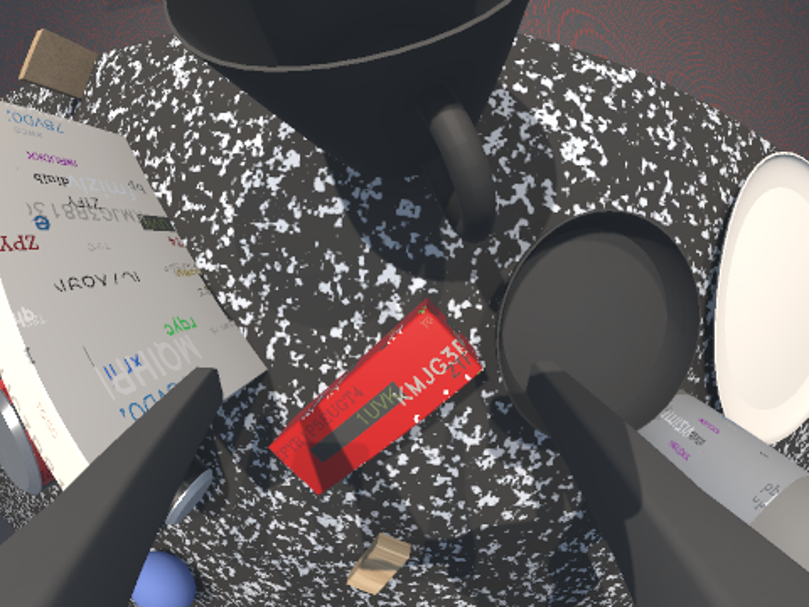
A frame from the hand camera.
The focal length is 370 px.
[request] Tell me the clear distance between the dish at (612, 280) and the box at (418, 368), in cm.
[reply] 0.8 cm.
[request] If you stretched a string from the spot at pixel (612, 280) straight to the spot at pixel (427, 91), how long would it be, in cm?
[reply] 15.1 cm.
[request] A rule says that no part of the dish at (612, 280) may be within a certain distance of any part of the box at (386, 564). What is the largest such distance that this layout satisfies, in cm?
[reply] 12.4 cm.
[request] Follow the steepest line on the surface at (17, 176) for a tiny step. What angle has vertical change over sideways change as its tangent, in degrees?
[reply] 90 deg.
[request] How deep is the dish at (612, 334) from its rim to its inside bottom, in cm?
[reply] 2.4 cm.
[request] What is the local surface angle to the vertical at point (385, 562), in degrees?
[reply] 90 deg.
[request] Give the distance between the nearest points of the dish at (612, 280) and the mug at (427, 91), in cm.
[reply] 3.0 cm.
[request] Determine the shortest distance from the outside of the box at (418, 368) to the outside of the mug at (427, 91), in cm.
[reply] 3.3 cm.
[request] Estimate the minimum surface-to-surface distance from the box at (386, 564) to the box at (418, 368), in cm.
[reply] 6.4 cm.
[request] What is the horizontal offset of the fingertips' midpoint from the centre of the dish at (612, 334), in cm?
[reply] 10.4 cm.
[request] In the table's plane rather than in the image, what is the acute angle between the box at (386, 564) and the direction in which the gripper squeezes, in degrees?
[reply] 64 deg.
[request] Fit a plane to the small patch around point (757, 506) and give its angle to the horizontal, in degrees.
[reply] 90 deg.
